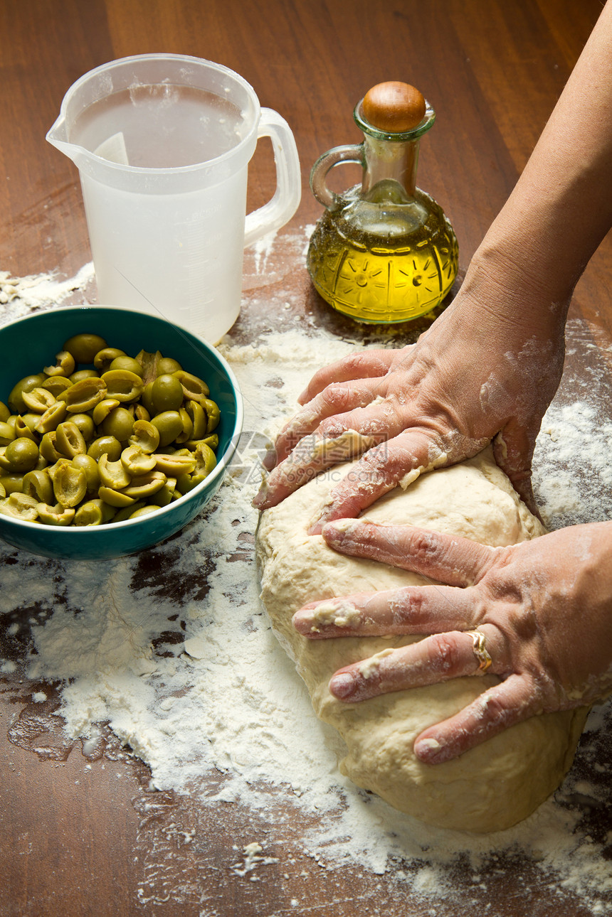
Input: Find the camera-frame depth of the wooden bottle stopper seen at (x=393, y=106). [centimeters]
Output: approx. 70.6 centimeters
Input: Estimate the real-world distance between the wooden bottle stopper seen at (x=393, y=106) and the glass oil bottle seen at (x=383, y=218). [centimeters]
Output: approx. 8.0 centimeters
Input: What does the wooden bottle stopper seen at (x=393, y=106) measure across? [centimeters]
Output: approx. 3.7 centimeters
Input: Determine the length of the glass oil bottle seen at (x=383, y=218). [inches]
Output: approx. 6.2 inches
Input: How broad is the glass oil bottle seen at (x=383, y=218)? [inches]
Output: approx. 3.2 inches
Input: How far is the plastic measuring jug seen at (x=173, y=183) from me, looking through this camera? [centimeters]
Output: approx. 68.4 centimeters
